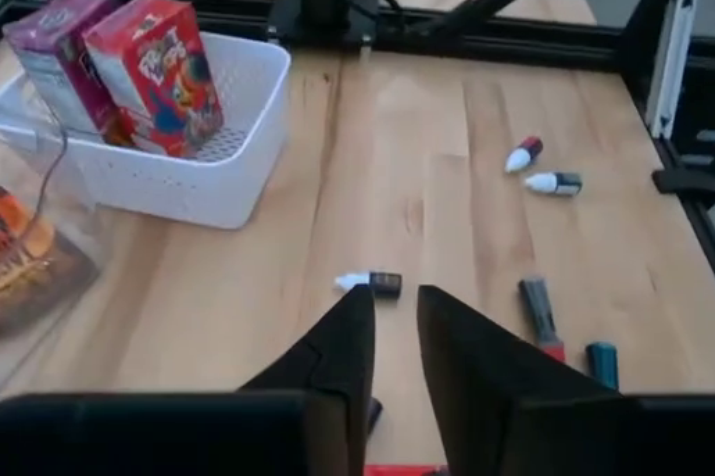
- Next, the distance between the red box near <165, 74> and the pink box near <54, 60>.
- Straight line: 71 mm.
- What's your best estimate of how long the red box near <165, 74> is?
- That's around 121 mm.
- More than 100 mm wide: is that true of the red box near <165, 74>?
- no
